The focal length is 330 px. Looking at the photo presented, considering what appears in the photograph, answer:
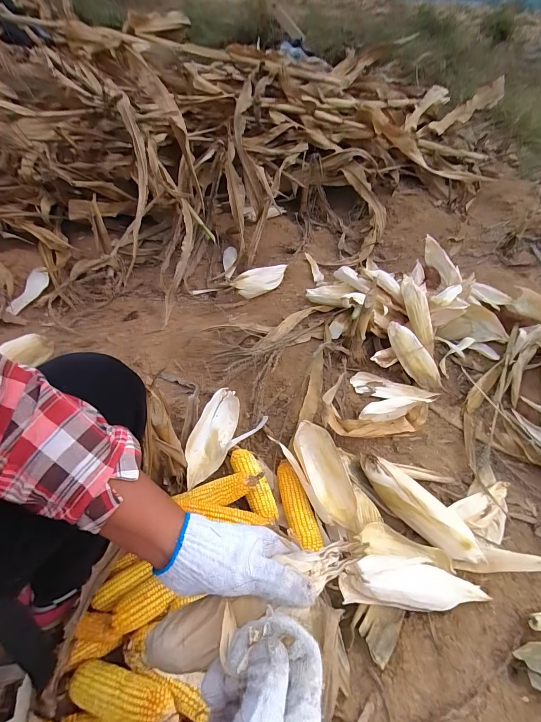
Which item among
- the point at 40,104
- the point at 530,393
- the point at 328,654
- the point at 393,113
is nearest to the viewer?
the point at 328,654

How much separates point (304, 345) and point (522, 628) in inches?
26.84

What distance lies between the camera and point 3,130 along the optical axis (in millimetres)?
923

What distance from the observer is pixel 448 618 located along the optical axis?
540 mm

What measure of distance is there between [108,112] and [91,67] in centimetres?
32.1

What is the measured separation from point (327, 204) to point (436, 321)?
727 millimetres

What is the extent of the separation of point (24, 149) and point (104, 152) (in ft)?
0.718

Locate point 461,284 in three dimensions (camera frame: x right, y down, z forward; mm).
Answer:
(585, -234, 1010)

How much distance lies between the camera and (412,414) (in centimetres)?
82.1

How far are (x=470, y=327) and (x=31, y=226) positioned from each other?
55.88 inches

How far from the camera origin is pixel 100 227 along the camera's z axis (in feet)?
3.376

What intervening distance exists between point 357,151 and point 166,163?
740mm

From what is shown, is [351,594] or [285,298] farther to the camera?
[285,298]

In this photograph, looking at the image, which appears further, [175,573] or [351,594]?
[351,594]

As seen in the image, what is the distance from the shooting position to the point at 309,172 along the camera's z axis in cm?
132.7

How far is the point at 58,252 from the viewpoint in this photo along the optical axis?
1.066m

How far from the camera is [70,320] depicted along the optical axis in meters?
1.019

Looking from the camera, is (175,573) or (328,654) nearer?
(175,573)

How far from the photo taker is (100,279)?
3.456ft

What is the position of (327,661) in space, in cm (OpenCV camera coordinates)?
(8.4, 44.1, 48.6)

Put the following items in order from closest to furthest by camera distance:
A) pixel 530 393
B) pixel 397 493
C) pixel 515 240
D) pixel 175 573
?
pixel 175 573 → pixel 397 493 → pixel 530 393 → pixel 515 240

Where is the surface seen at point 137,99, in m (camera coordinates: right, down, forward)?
(-0.439, -0.861, 1.088)

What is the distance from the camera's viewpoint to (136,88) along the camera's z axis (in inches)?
41.48
